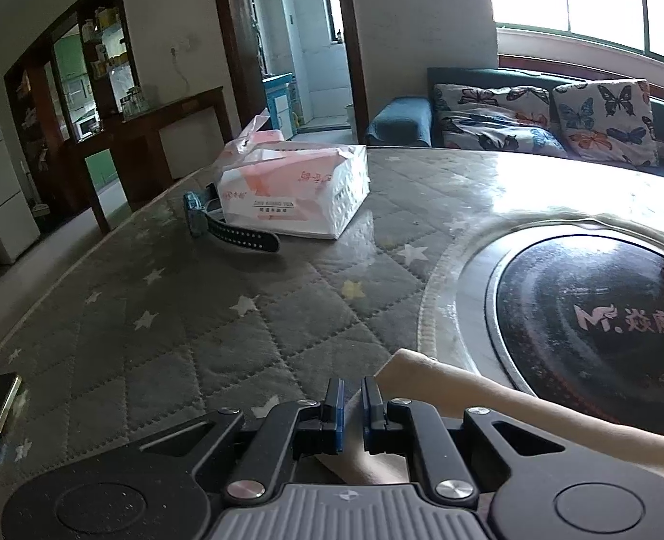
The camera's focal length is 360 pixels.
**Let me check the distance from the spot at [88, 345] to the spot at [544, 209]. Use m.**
They're about 0.432 m apart.

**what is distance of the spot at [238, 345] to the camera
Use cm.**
Approximately 21.8 cm.

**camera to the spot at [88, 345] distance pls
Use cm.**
It's 24.1 cm away.

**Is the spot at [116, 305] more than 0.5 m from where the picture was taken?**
No

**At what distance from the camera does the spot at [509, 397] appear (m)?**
The spot at [509, 397] sits about 0.129 m away.

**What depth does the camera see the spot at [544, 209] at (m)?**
The depth is 0.306 m.

